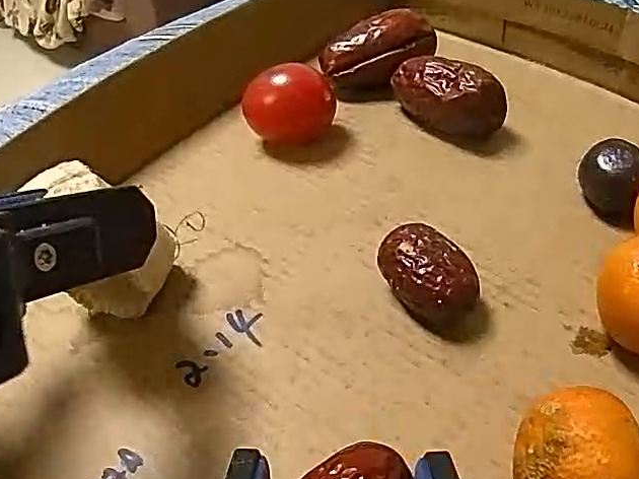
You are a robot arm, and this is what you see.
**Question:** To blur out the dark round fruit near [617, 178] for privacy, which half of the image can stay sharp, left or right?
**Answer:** left

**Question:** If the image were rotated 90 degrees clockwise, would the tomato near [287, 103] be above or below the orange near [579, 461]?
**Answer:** above

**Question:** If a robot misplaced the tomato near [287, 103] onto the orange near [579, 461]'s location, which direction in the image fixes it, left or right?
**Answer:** left

